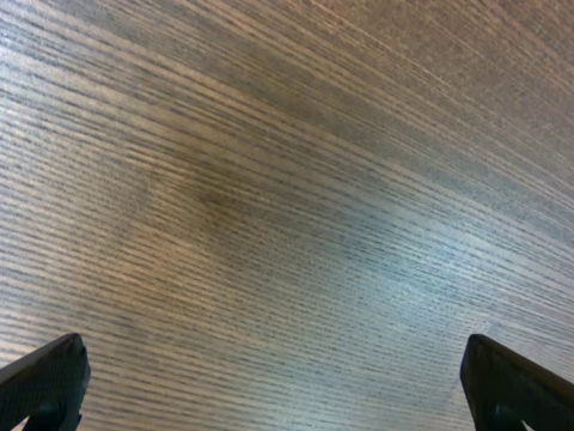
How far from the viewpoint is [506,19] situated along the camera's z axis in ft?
0.476

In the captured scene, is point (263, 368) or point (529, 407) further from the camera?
point (263, 368)

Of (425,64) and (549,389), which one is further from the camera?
(425,64)

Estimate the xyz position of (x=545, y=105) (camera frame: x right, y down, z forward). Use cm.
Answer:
(10.7, -4.5, 16.2)

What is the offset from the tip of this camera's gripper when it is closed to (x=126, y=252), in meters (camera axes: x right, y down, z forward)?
(-0.046, -0.023, 0.023)

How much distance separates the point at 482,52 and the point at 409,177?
5.4cm

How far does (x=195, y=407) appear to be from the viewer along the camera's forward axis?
0.457 ft

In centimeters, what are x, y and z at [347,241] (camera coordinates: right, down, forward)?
(2.2, 1.0, 14.4)

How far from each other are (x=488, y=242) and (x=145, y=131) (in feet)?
0.476

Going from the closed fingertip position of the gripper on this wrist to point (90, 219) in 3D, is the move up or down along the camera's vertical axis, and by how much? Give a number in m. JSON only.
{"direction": "up", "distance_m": 0.033}

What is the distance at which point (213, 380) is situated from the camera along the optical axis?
13.9 cm

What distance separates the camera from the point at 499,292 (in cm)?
17.9

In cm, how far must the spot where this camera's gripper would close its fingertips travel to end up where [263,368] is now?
5.6

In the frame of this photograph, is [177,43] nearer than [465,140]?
Yes

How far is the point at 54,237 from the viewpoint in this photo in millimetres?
110

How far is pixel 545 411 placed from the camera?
68mm

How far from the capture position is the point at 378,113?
5.37 inches

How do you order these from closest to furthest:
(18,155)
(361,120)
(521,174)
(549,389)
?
(549,389) < (18,155) < (361,120) < (521,174)

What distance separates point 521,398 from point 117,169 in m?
0.112

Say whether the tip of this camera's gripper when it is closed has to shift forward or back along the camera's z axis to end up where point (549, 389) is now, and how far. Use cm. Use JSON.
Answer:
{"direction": "back", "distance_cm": 2.7}

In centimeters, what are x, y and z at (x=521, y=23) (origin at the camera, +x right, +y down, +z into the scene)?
(8.9, -7.3, 14.8)

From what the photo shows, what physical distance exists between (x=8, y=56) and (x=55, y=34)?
13 mm

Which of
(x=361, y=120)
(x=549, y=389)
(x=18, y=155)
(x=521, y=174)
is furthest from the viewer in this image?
(x=521, y=174)

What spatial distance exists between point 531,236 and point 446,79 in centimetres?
8.7

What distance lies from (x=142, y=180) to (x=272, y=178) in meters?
0.041

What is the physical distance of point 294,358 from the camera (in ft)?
0.488

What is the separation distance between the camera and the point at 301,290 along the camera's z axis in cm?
14.3
